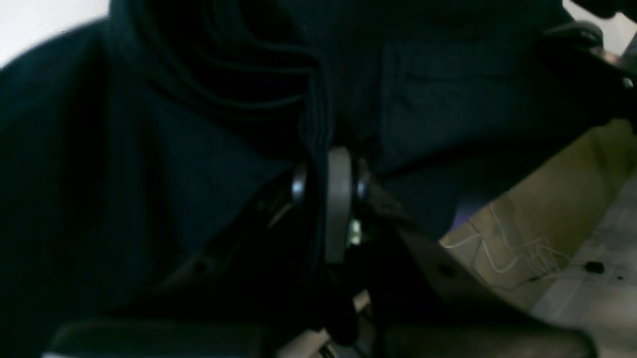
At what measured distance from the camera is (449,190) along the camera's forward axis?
0.597 ft

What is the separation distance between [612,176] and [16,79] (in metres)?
2.716

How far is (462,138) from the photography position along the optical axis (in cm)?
17.3

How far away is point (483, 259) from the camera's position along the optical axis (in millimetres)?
1347

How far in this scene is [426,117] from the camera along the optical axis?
0.553 feet

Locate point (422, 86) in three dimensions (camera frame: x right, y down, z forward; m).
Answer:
(0.062, -0.060, 0.169)

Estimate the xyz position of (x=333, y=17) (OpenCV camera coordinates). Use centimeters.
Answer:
(0.5, -9.7, 15.9)

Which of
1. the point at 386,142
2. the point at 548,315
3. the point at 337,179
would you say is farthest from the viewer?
the point at 548,315

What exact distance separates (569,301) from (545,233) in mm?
377

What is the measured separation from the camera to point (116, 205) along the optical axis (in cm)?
12.1

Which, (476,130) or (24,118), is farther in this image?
(476,130)

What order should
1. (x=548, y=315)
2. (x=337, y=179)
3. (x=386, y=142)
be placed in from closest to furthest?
(x=337, y=179) → (x=386, y=142) → (x=548, y=315)

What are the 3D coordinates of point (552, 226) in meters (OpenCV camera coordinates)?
(1.313, 0.260, 1.540)

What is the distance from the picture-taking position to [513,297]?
1.441 meters

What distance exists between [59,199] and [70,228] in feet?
0.045

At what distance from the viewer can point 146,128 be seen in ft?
0.401

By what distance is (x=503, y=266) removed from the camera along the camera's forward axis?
1398 millimetres

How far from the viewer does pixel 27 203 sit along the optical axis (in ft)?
0.368

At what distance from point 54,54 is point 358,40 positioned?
0.150 meters

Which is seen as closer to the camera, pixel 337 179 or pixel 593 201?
pixel 337 179

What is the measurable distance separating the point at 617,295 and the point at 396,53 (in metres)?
2.042

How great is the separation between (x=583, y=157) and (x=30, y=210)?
7.809 ft

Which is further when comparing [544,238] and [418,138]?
[544,238]
